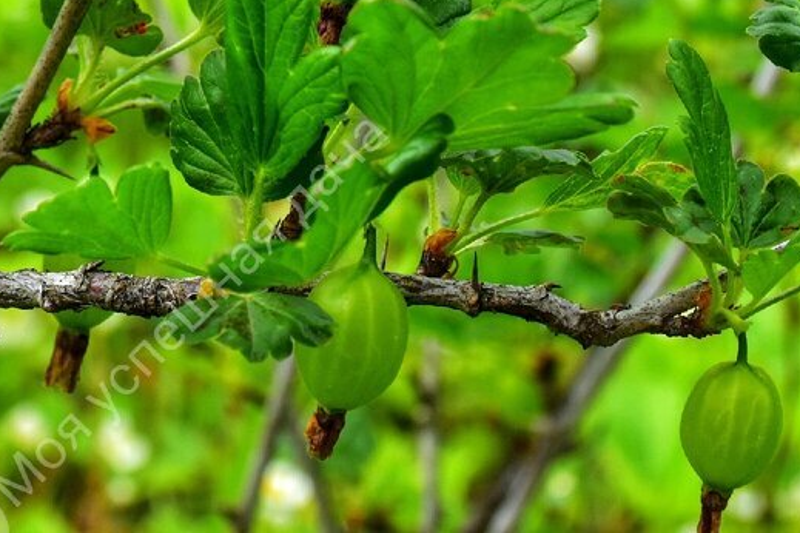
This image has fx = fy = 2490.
how far away is the green leaf at (467,76) from the thin twig at (56,57)
Answer:
6.7cm
Tell me if the thin twig at (56,57) is nearer to the camera than 50cm. Write 1 for yes and 0 for no.
Answer:
1
Work out how far pixel (440,108) is from the camera's viewpoint.
Answer:
28.5cm
ok so pixel (796,45) and the green leaf at (467,76), which one is further away from the camera in this shot
Answer:
pixel (796,45)
Report the depth value at pixel (124,227).
Answer:
30.5cm
Does pixel (110,225) sit beyond the 10cm mark from the camera? Write 1 for yes and 0 for no.
Answer:
1
Next, the distance between pixel (110,225) and pixel (124,227).
Answer:
0.2cm
